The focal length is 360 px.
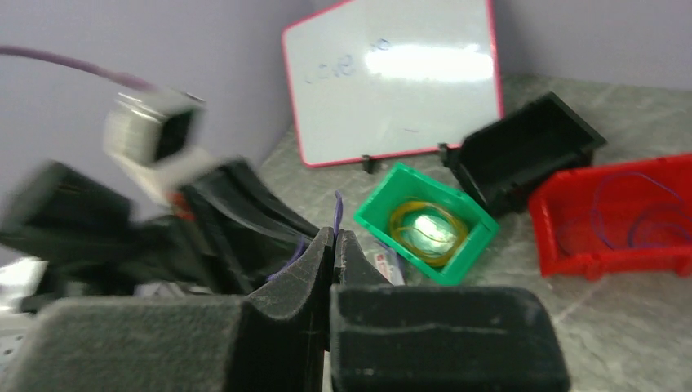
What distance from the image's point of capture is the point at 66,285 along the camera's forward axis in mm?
281

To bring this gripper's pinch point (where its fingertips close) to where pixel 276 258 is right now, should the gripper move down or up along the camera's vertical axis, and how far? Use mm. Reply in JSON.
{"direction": "down", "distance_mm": 26}

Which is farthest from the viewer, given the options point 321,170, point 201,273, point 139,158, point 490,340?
point 321,170

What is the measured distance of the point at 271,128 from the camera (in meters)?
0.89

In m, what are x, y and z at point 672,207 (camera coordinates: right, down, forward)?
(0.397, 0.017, 0.435)

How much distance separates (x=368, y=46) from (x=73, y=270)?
0.56 metres

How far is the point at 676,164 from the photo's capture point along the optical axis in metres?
0.40

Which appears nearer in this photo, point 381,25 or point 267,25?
point 381,25

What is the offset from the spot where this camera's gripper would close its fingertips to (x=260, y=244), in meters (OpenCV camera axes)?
(-0.057, 0.015, 0.092)

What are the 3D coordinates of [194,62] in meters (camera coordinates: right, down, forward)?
(-0.320, -0.267, 0.713)

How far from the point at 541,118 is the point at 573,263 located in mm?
247

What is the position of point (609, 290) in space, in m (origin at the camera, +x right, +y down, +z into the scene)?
(0.317, 0.118, 0.431)

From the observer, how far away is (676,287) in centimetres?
40.4

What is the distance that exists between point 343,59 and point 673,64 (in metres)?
0.51

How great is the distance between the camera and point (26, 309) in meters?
0.28

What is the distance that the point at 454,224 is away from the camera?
54.8cm

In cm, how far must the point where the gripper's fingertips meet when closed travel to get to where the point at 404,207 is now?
46.5

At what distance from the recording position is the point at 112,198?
25.5 centimetres

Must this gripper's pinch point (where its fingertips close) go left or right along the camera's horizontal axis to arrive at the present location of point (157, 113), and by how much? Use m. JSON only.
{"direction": "left", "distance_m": 0.109}

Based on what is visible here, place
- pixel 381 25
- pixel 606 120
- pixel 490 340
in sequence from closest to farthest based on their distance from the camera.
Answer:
1. pixel 490 340
2. pixel 606 120
3. pixel 381 25

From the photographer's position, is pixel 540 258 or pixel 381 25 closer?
pixel 540 258

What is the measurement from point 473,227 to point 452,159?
13.1 cm

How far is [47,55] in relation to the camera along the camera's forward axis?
1.801 feet

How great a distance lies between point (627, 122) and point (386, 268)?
42.5 cm

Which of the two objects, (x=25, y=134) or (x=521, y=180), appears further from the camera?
(x=25, y=134)

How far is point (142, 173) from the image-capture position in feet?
0.73

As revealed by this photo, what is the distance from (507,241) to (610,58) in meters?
0.33
